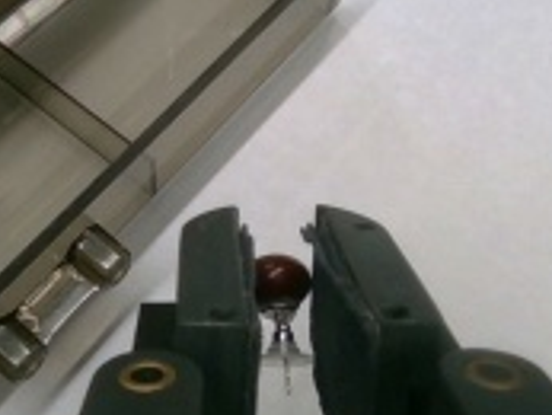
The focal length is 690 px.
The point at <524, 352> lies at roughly 0.166m from the camera.
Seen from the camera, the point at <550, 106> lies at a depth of 0.197m.
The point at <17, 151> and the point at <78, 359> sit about 0.053m from each other.
